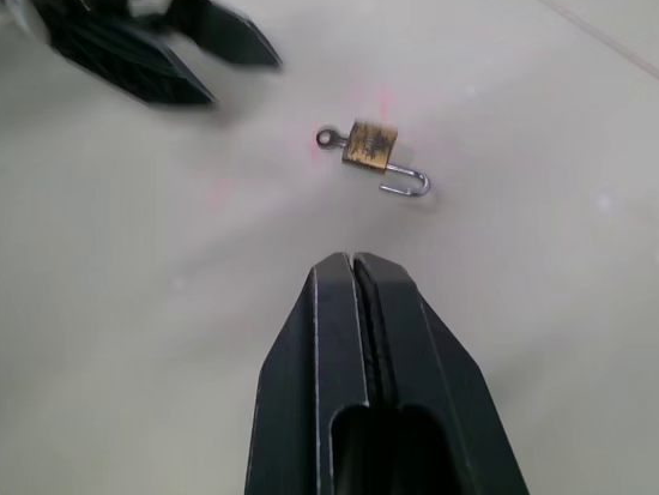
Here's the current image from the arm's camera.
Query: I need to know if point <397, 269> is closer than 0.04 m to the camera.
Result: No.
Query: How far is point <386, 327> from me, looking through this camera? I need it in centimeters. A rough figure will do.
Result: It's roughly 7 cm from the lens.
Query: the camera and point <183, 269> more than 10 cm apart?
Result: Yes.
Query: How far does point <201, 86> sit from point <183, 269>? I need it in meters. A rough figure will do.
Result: It comes to 0.08 m.
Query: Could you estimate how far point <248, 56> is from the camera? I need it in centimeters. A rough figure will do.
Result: Estimated at 25 cm.
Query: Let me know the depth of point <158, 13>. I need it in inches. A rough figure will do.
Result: Roughly 11 in.
